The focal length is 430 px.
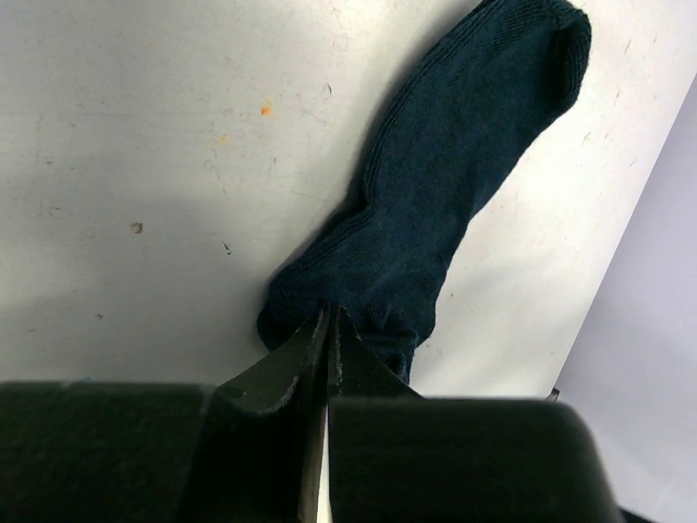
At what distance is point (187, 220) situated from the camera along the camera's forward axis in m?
0.11

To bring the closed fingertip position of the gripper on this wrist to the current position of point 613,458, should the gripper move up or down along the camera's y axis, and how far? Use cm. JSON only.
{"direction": "down", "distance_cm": 26.1}

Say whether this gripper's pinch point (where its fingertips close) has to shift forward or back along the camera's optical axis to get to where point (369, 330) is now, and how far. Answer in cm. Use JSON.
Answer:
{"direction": "forward", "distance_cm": 1.9}

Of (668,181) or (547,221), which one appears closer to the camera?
(547,221)

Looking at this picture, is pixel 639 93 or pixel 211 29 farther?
pixel 639 93

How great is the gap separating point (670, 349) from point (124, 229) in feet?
2.17

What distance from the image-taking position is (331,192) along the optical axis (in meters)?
0.14

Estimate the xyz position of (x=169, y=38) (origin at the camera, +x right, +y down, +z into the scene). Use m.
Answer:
(-0.037, -0.047, 0.087)

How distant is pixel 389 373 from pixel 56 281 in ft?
0.24

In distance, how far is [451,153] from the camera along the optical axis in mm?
162

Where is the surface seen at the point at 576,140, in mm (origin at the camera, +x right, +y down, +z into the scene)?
(154, -83, 284)

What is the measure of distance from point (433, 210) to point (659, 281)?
0.53 meters

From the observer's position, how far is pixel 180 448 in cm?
3.1

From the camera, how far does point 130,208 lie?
9.5 cm

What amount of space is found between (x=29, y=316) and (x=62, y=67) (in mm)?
51

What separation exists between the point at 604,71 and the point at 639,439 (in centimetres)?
53.5

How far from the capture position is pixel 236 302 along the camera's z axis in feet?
0.42

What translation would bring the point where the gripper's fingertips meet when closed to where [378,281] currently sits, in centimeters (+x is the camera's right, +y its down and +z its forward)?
(1.8, -1.1, 0.9)

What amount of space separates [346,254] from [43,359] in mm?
87

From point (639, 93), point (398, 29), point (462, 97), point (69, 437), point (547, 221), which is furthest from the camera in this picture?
point (639, 93)

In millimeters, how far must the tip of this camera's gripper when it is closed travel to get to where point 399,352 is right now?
40

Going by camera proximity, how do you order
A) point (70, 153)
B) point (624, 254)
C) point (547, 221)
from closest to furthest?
point (70, 153) < point (547, 221) < point (624, 254)

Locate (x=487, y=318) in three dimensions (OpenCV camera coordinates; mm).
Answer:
(98, 38, 296)

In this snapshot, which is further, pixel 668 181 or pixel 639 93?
pixel 668 181

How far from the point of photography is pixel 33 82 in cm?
7.5

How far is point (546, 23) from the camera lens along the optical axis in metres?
0.16

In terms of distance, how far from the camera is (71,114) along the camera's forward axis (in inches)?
3.18
